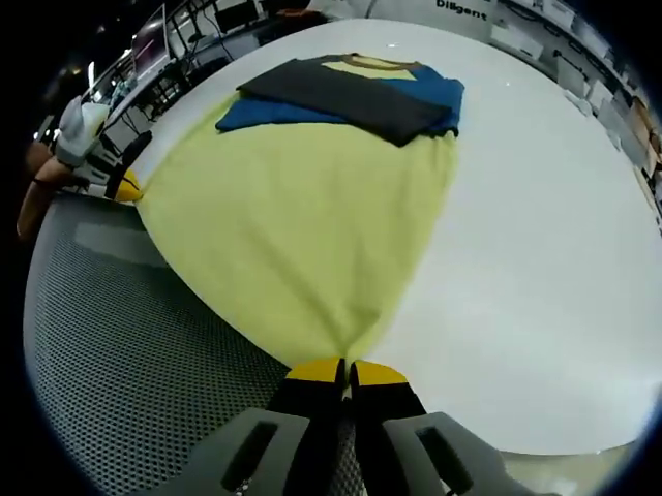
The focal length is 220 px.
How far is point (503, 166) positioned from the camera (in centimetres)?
16.0

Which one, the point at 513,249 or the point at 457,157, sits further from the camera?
the point at 457,157

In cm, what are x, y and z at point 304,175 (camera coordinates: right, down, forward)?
(-3.2, -6.9, 17.0)

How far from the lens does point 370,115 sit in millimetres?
188

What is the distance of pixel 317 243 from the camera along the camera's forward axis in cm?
14.7

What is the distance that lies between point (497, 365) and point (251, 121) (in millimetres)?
340

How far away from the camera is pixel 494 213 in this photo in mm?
144

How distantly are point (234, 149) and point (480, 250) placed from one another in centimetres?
25.5

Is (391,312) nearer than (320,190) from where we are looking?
Yes

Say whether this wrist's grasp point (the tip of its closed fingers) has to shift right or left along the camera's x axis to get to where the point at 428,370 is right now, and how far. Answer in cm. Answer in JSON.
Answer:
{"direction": "right", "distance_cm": 4.1}

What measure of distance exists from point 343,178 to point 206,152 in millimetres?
186

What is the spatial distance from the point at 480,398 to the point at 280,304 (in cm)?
14.8

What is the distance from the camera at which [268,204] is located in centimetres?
16.3

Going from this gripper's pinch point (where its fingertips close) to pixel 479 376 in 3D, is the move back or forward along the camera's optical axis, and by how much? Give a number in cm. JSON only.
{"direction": "back", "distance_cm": 2.1}

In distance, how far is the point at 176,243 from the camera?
0.531 feet

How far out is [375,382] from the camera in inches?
3.24

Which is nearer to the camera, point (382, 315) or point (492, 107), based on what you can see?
point (382, 315)

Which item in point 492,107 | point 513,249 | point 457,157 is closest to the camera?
point 513,249

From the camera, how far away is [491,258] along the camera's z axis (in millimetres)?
132

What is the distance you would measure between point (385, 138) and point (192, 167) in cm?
22.0

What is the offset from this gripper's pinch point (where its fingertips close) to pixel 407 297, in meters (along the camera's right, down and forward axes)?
(0.028, -0.031, 0.003)

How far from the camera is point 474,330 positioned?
0.118m

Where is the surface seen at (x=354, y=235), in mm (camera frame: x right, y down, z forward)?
(8, -16, 147)

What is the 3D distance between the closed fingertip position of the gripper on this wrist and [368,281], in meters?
0.042

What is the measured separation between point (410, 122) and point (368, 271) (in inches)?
6.17

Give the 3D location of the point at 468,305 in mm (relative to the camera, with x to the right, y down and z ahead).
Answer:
(81, 30, 124)

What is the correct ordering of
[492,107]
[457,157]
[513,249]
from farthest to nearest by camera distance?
[492,107]
[457,157]
[513,249]
